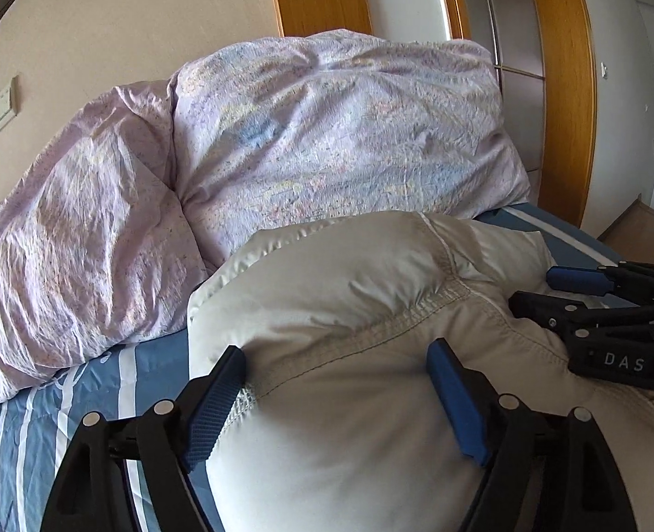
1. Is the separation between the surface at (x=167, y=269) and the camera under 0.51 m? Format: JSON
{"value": true}
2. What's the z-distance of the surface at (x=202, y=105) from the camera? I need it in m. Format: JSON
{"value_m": 0.28}
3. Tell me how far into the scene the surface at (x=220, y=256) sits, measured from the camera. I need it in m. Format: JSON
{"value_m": 0.33}
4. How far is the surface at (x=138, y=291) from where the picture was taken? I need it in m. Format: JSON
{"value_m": 0.28}
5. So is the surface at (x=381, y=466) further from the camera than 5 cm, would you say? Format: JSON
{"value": true}
